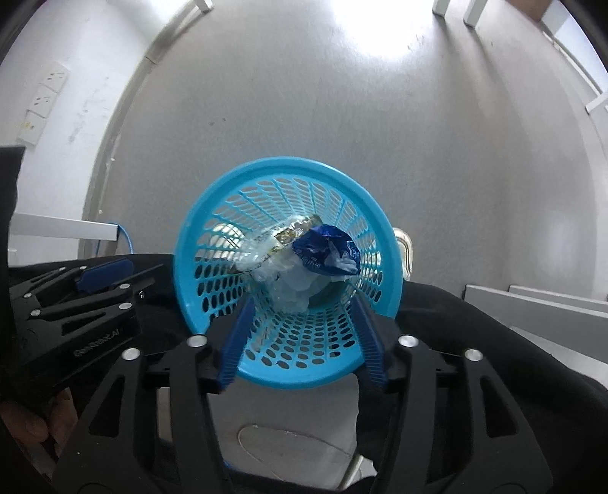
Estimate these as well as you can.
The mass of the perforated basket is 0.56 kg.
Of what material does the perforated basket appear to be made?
Light blue plastic
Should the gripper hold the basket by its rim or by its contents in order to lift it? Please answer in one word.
Rim
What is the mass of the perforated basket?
The mass of the perforated basket is 0.56 kg.
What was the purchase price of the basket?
The price of the basket cannot be determined from the photo.
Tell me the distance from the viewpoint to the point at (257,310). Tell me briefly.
407 millimeters from the camera.
